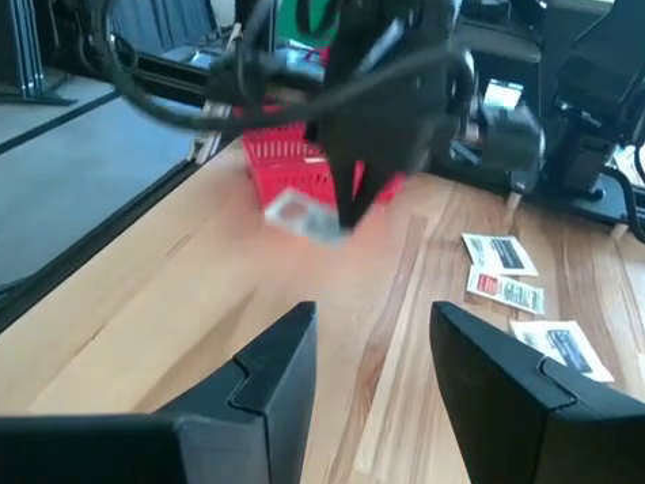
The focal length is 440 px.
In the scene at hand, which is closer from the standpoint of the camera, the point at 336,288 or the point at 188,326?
the point at 188,326

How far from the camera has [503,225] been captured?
16.86 inches

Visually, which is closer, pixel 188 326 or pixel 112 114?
pixel 188 326

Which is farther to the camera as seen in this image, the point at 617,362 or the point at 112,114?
the point at 112,114

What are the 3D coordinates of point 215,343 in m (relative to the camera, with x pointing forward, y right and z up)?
(0.288, -0.069, -0.065)

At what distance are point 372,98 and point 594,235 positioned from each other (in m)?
0.358

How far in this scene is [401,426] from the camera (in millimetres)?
257

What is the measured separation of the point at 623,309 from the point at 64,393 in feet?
1.344

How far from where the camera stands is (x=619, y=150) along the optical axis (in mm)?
455

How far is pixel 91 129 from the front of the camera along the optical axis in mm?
2162

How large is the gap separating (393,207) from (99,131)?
213.5 centimetres

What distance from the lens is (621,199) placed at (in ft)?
1.483

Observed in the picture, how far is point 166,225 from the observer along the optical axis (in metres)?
0.372

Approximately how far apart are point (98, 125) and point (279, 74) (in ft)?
7.534

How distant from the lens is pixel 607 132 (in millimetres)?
407

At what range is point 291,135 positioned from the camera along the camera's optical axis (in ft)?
1.466

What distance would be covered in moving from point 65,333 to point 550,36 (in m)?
0.747

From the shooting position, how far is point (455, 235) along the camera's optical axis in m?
0.406

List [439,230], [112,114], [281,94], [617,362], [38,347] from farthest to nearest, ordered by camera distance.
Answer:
[112,114] → [439,230] → [617,362] → [38,347] → [281,94]

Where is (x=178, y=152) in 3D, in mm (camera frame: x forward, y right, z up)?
(2065, -664, 412)

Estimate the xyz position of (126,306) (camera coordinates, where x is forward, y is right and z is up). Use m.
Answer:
(0.303, -0.132, -0.044)

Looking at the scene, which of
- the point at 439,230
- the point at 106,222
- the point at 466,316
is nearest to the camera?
the point at 466,316

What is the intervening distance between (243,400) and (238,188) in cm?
37.6
